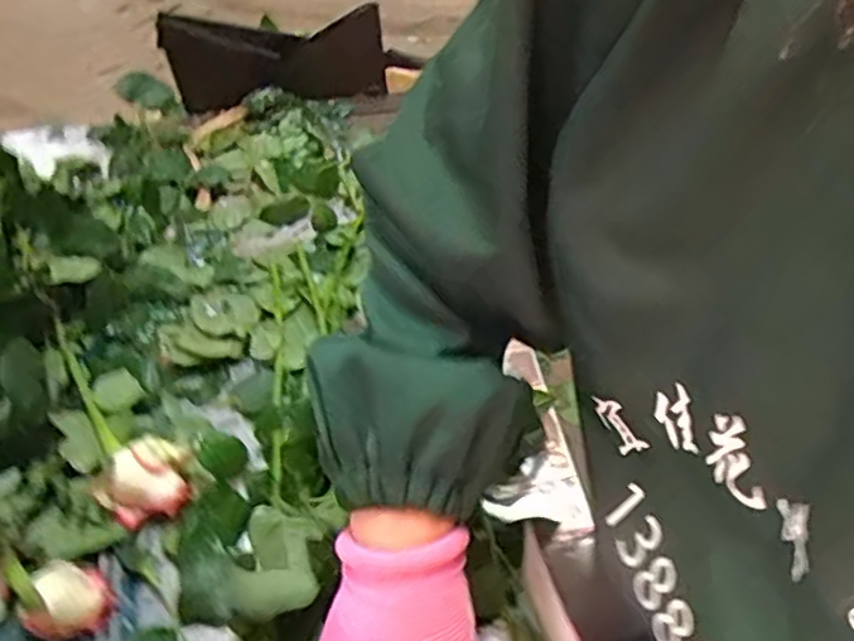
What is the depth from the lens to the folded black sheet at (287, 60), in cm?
89.0
